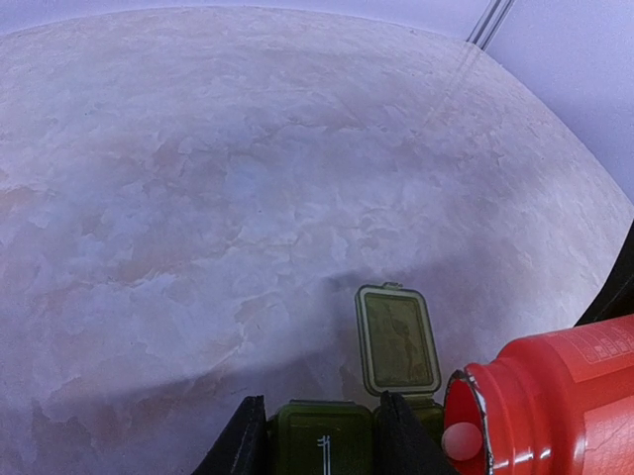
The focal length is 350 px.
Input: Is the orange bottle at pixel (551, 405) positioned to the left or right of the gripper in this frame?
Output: Right
